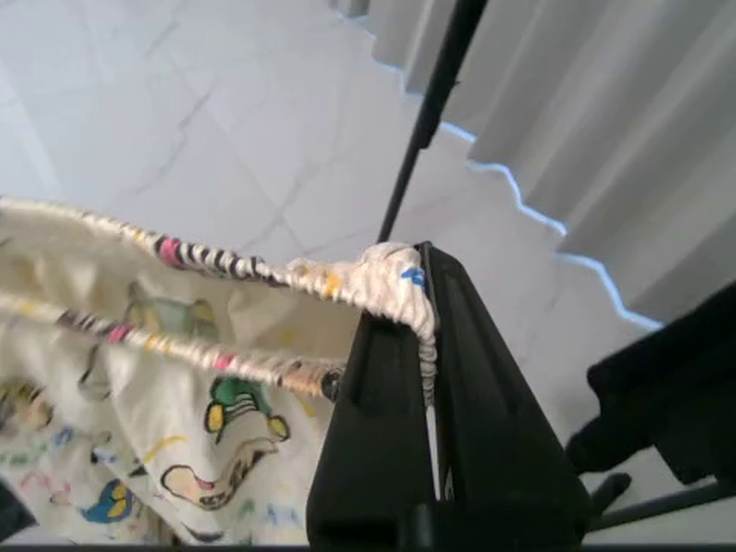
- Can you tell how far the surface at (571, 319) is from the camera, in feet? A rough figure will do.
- Looks like 4 feet.
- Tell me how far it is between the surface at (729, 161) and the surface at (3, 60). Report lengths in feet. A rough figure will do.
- It comes to 6 feet.
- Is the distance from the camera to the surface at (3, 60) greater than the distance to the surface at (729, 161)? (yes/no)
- yes
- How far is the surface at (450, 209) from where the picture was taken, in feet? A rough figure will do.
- Roughly 5 feet from the viewpoint.
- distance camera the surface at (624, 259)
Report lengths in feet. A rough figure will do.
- The surface at (624, 259) sits about 4 feet away.
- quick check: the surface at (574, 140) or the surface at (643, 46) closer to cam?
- The surface at (643, 46) is closer to the camera.
